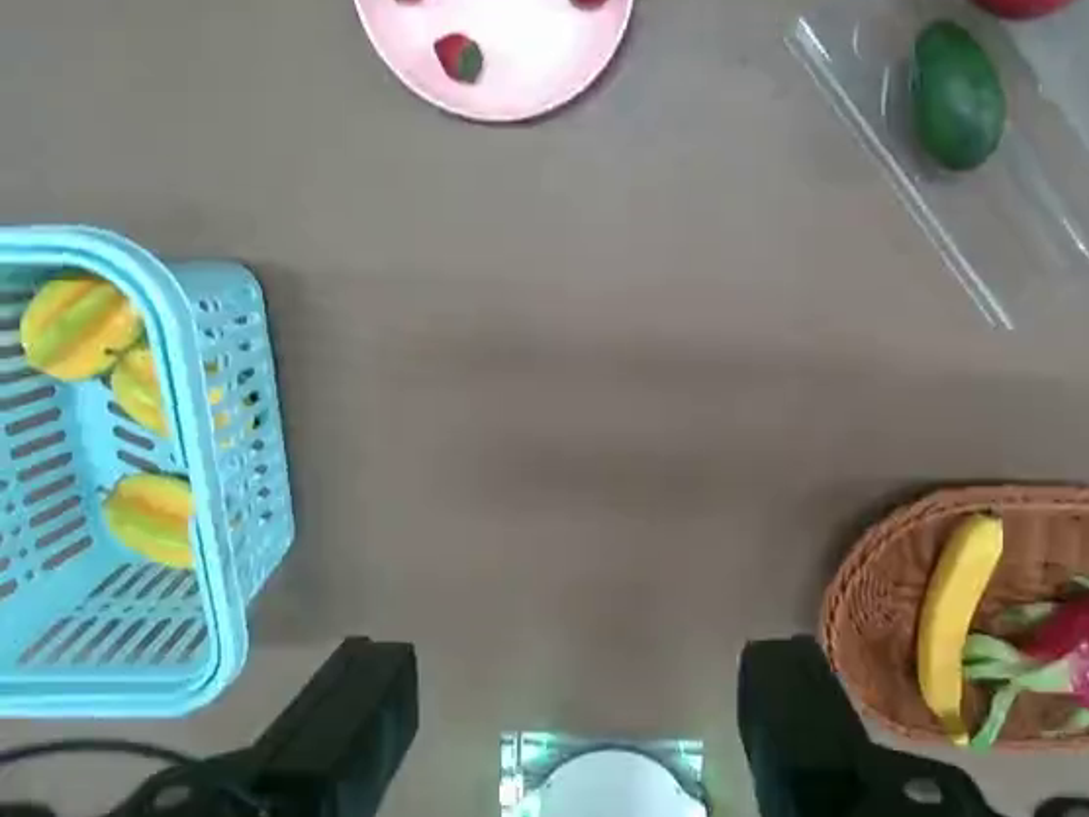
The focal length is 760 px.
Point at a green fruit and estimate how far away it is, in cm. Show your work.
Location: (954, 87)
Endpoints: (958, 26), (958, 169)
Size in pixels = 169 - 26 = 143 px
Physical size ~ 9.0 cm
Depth = focal length * physical size / size in pixels = 760 * 9.0 / 143 = 47.8 cm
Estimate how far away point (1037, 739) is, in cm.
66.7
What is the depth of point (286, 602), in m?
0.690
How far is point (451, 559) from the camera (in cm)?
67.7
